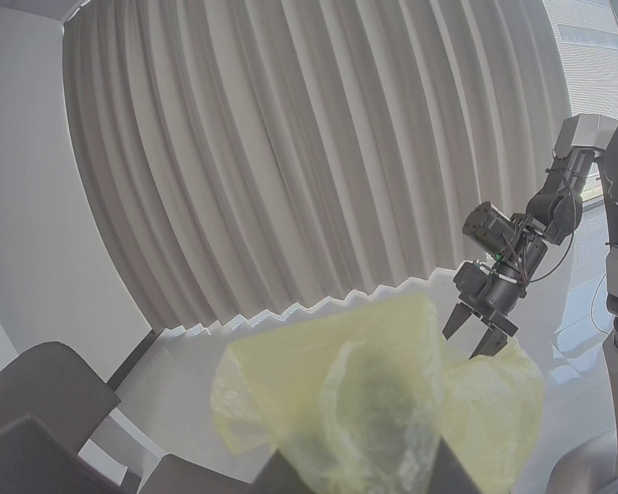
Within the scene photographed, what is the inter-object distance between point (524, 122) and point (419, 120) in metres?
0.681

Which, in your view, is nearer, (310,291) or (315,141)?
(315,141)

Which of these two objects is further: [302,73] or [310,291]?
[310,291]

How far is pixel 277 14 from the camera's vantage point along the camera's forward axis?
98.6cm

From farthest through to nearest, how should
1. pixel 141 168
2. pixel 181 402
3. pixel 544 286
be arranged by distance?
1. pixel 141 168
2. pixel 181 402
3. pixel 544 286

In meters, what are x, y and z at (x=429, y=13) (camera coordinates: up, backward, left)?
(1.229, -0.820, -0.570)

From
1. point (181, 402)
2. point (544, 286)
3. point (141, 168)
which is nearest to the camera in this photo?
point (544, 286)

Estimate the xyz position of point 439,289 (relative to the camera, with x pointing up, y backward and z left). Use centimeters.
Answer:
(-25.7, -126.8, -74.8)

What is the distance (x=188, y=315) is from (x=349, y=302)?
4.172ft

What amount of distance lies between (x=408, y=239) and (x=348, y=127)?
736 mm

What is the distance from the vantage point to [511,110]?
963 millimetres

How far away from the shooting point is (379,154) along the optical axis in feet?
4.049

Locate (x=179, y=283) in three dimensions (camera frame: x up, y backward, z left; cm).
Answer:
(-27.2, -169.1, 94.4)

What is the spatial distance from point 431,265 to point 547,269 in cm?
70.8

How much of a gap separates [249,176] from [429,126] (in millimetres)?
1034

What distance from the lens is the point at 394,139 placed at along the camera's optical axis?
3.755 ft

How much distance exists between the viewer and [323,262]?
1506 millimetres

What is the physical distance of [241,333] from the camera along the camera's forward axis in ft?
5.386

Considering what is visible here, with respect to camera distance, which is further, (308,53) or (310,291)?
(310,291)

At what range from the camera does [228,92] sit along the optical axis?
117.1 centimetres

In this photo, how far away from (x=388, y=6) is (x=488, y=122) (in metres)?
0.853

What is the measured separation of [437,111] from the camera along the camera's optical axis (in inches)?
41.65

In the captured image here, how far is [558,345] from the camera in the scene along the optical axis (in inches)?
24.27
